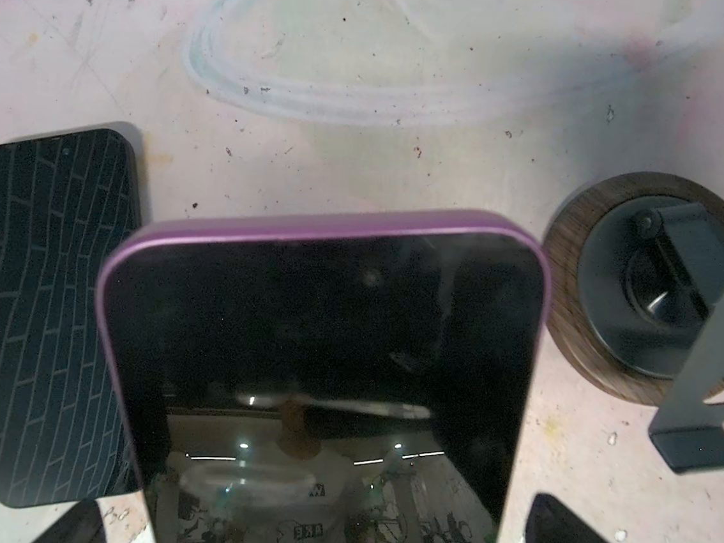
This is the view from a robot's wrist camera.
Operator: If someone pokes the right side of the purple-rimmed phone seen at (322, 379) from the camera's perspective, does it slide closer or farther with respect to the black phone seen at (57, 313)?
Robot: Closer
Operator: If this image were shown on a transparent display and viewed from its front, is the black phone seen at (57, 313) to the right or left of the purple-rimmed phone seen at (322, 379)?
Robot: Left
